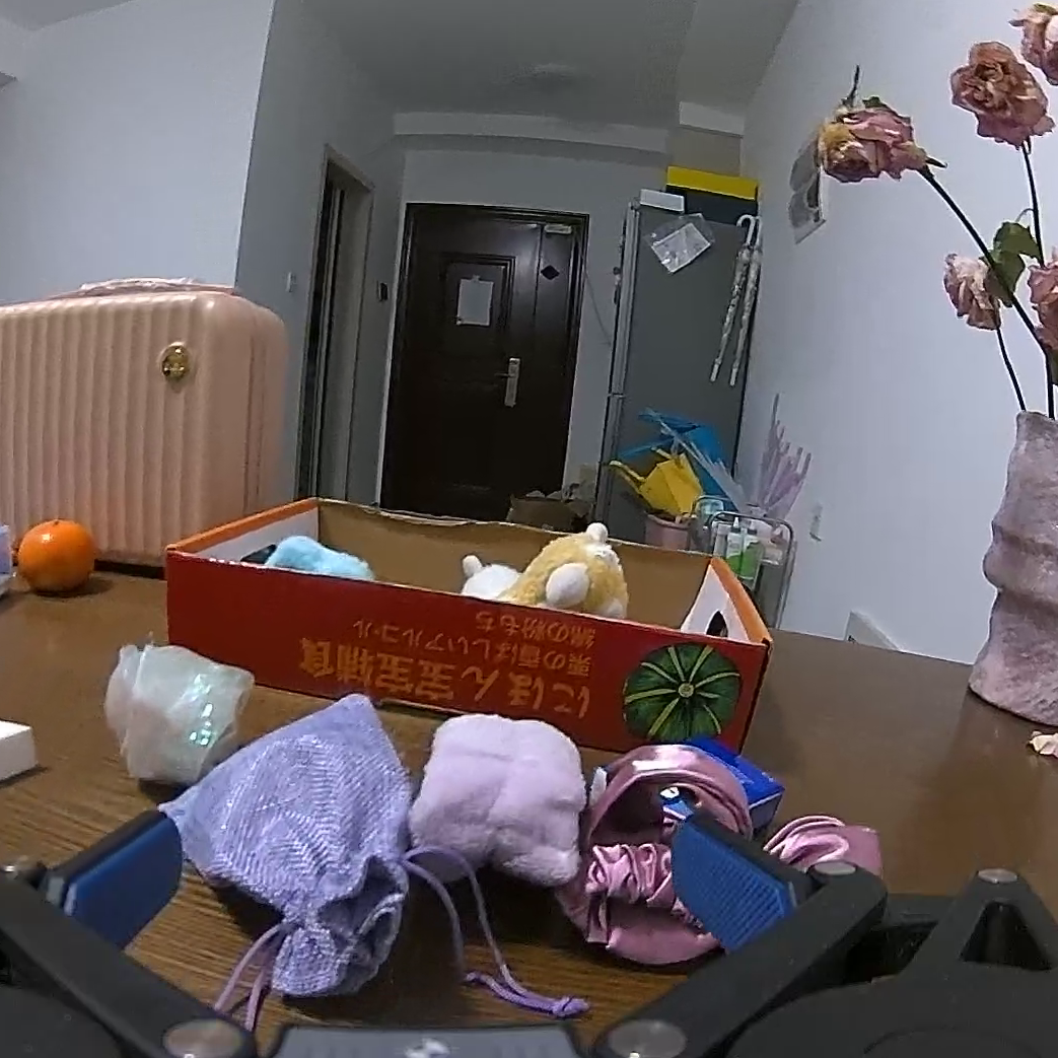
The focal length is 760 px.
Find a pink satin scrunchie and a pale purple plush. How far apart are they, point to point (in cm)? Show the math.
Pink satin scrunchie: at (641, 869), depth ≈ 22.0 cm
Pale purple plush: at (504, 793), depth ≈ 22.3 cm
Gap in the image plane ≈ 5.0 cm
Depth gap = 22.3 − 22.0 = 0.3 cm
Straight-line distance = √(gap in the image plane² + depth gap²) = √(5.0² + 0.3²) = 5.0 cm
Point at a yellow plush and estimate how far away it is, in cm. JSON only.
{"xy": [575, 570], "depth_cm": 37.1}
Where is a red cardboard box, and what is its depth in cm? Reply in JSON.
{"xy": [428, 651], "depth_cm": 38.0}
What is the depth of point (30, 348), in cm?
54.8
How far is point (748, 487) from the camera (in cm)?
252.3
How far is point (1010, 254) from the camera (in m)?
0.355
